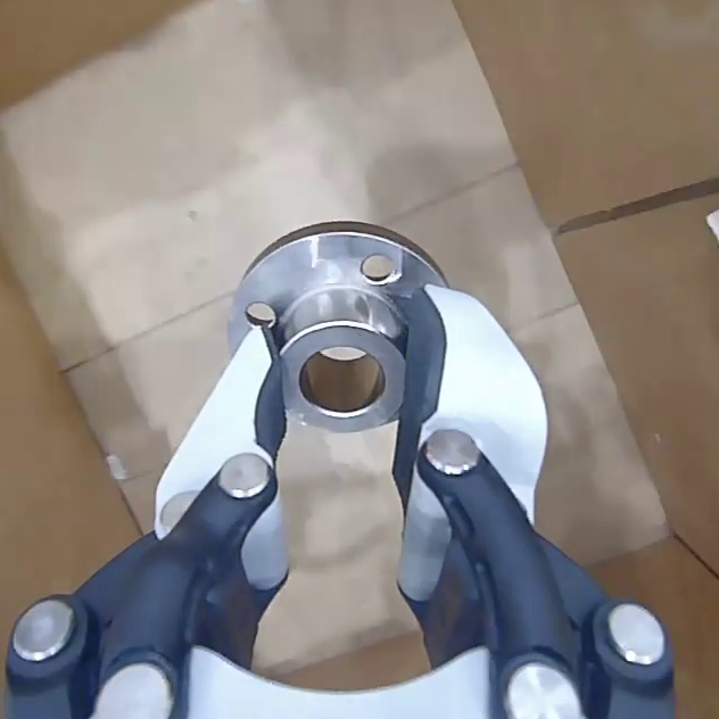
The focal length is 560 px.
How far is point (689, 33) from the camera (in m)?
0.092
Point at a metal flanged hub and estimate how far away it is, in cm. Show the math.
Position in the image: (331, 287)
Opposite edges: (293, 416), (364, 224)
Span in pixels = √((364 - 293)² + (416 - 224)²) = 205 px
Actual span ≈ 4.6 cm
Depth = focal length · actual span / span in pixels = 560 · 4.6 / 205 = 12.6 cm
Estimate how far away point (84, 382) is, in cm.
24.7
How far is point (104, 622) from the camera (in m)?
0.070
